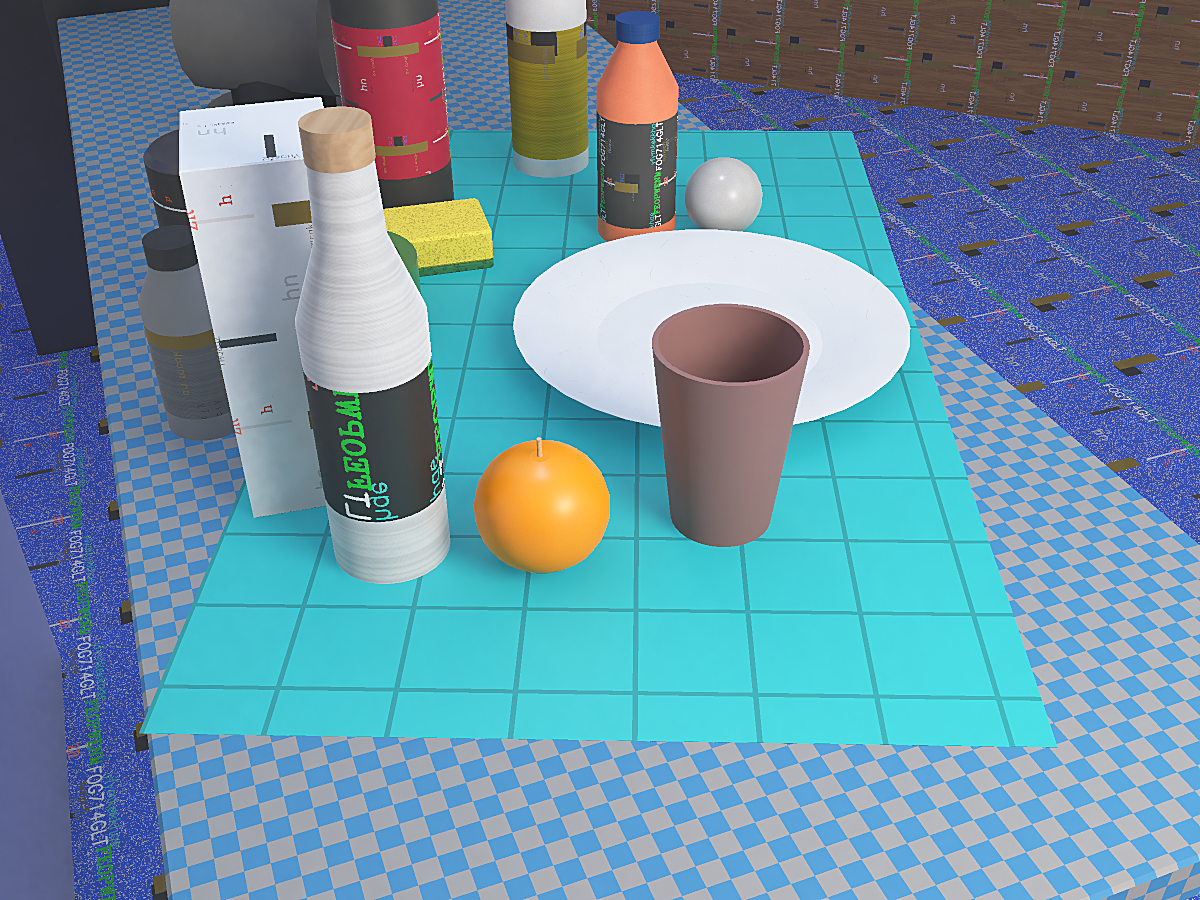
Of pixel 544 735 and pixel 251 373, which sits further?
pixel 251 373

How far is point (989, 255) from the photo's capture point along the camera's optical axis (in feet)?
9.32

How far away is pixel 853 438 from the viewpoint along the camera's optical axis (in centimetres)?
74.3

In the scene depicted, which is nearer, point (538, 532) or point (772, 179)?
point (538, 532)

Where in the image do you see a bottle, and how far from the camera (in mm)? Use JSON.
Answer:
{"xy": [183, 337], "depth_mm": 707}

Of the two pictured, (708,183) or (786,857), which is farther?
(708,183)

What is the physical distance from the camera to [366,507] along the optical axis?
0.62m

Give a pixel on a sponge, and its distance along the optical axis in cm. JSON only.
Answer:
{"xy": [445, 235], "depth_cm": 89.3}

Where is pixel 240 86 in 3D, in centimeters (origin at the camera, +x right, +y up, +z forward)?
(-28.7, 29.0, 102.7)

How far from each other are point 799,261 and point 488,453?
286 millimetres

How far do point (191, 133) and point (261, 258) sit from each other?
68 mm

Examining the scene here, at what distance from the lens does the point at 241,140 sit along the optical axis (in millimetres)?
599

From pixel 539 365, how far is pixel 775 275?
0.20 metres

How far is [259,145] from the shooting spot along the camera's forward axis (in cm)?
59.4

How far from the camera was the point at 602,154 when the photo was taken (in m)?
0.91

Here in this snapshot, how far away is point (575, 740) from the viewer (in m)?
0.56

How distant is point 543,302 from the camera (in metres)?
0.84

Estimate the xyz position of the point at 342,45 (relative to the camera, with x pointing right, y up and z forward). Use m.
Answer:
(-0.179, 0.282, 0.896)

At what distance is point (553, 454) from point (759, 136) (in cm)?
57.0
